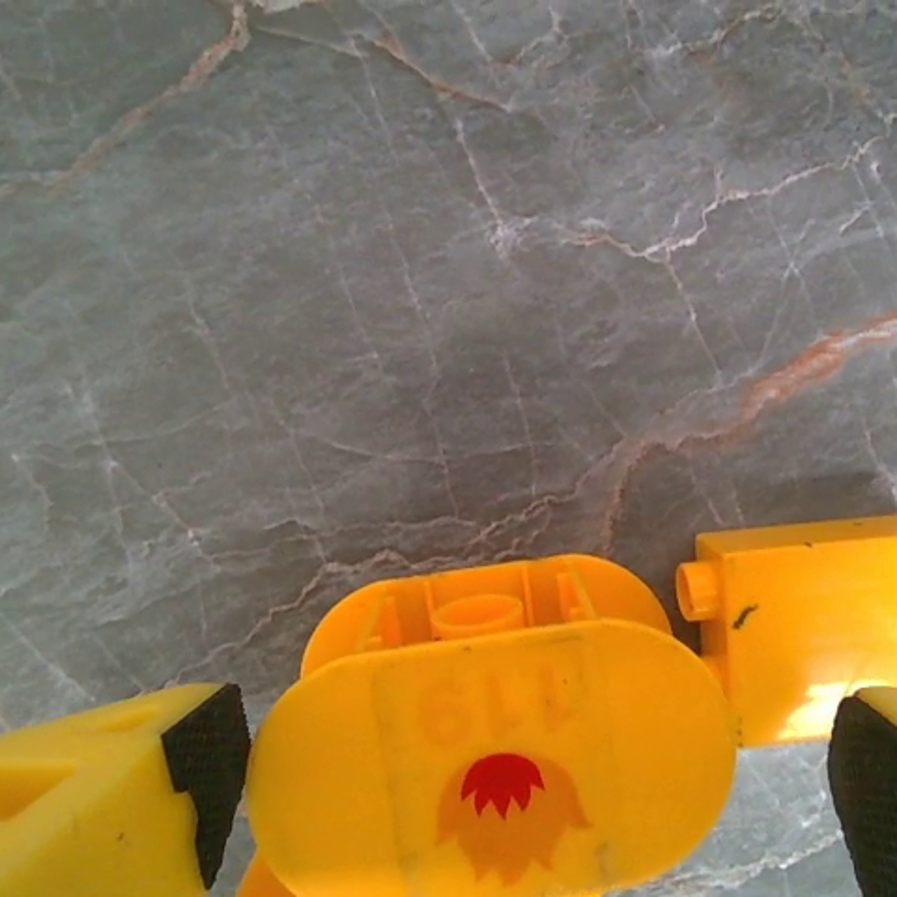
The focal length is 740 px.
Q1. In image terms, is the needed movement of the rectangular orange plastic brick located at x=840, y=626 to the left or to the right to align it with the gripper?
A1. Left.

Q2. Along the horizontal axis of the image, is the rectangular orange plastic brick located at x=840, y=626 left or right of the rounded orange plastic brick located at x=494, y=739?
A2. Right.

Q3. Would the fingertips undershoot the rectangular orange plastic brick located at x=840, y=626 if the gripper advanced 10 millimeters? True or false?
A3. True.

